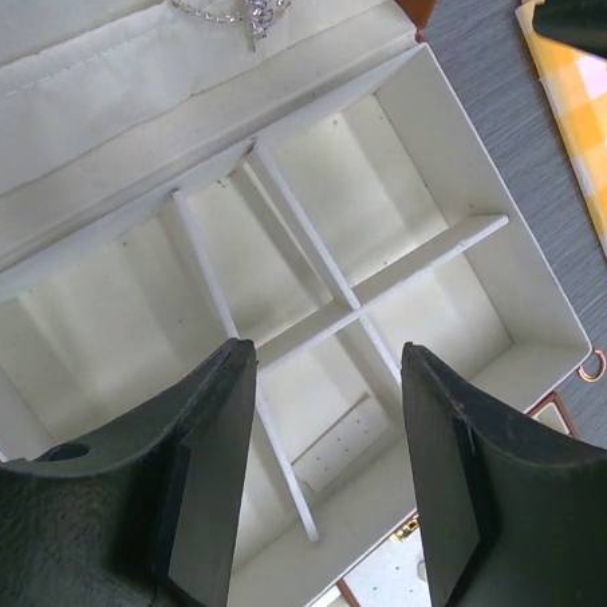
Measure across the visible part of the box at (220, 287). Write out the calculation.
True size ≈ 18.8 cm
Opposite edges: (133, 128), (366, 553)
Size in pixels = √((366 - 133)² + (553 - 128)²) = 485 px
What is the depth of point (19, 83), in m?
0.141
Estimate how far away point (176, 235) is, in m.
0.244
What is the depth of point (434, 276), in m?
0.289
